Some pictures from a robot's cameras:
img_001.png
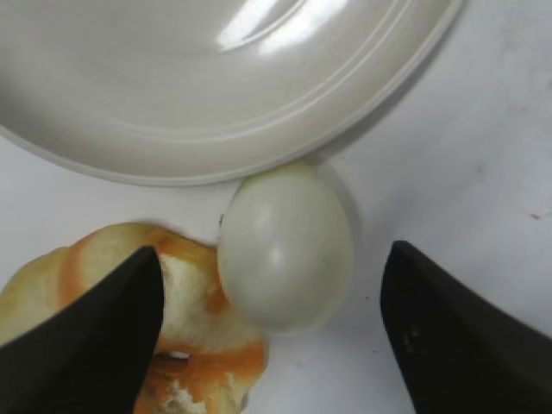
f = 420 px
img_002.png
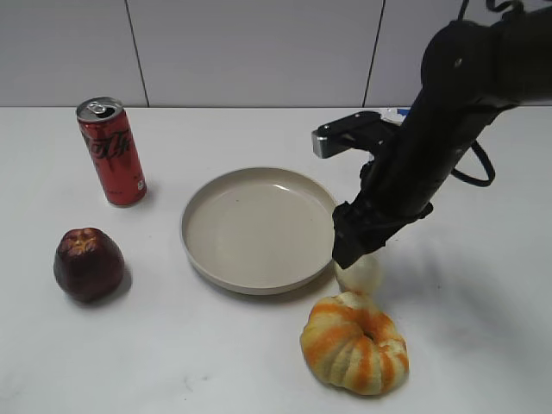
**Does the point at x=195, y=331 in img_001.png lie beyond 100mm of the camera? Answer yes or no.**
Yes.

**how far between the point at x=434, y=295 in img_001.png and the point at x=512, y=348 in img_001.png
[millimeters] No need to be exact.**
21mm.

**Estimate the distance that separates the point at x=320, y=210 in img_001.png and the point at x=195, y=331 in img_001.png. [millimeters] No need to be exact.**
70mm.

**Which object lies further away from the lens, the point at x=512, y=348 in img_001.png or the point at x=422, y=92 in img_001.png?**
The point at x=422, y=92 in img_001.png.

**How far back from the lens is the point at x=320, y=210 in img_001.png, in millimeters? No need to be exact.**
161mm.

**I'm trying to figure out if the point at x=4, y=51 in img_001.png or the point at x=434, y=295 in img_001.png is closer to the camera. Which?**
The point at x=434, y=295 in img_001.png.

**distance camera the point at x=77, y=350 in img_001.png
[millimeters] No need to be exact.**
72mm.

